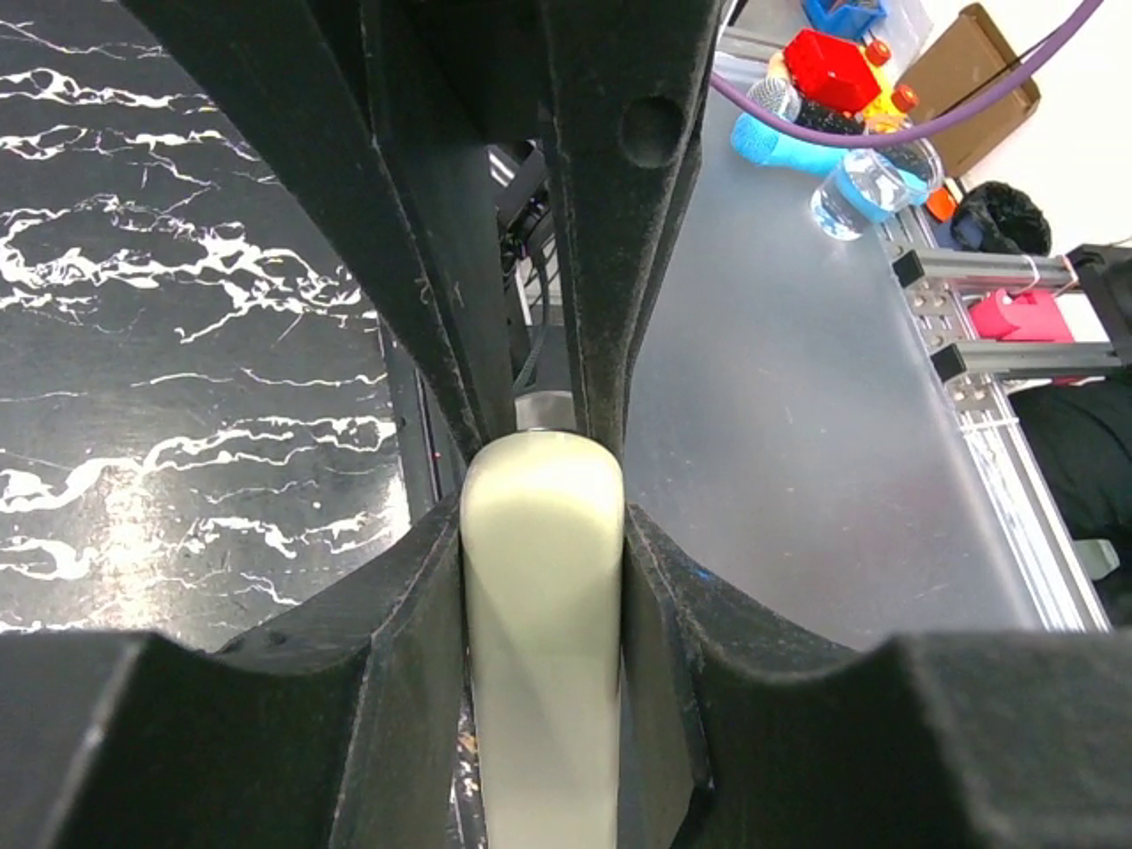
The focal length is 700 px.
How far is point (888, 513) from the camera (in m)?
0.57
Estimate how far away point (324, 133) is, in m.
0.09
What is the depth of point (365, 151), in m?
0.09
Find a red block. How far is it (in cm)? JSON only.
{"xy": [832, 71], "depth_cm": 70.7}
